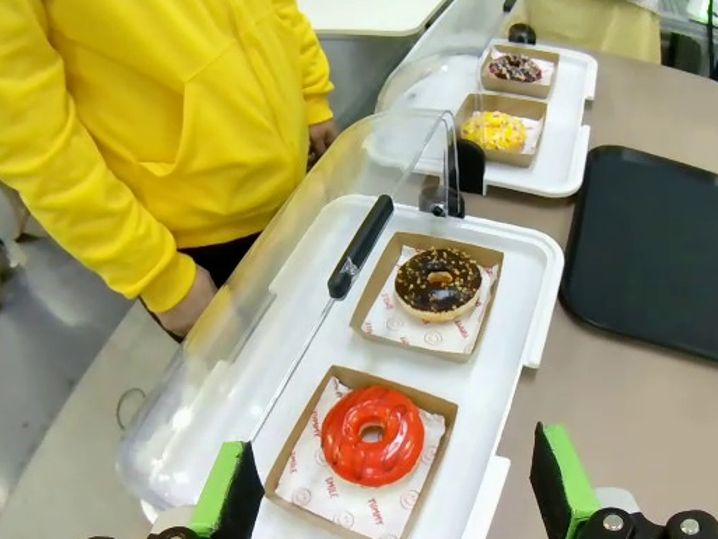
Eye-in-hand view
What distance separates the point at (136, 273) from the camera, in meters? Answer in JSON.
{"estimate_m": 0.531}

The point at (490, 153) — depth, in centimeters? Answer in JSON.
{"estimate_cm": 68.9}

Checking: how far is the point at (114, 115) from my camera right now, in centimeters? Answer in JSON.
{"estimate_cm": 49.0}

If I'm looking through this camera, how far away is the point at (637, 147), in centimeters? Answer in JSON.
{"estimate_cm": 70.5}

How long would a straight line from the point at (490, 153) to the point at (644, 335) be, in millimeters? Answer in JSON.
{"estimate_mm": 333}

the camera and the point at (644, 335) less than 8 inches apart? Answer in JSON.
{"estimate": false}

